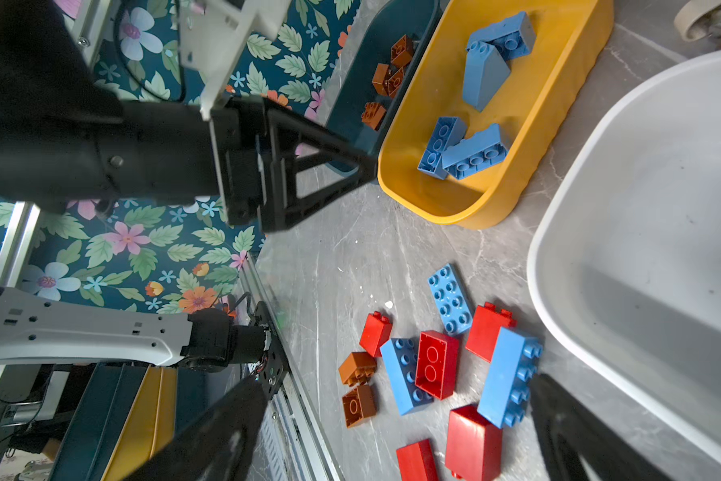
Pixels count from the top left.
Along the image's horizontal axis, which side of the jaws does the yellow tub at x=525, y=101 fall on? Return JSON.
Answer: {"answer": "right"}
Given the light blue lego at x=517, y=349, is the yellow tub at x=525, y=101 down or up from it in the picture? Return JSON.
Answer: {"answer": "up"}
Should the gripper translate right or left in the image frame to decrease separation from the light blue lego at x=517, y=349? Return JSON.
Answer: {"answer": "right"}
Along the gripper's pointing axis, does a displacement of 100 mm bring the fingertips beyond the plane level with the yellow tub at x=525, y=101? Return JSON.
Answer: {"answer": false}
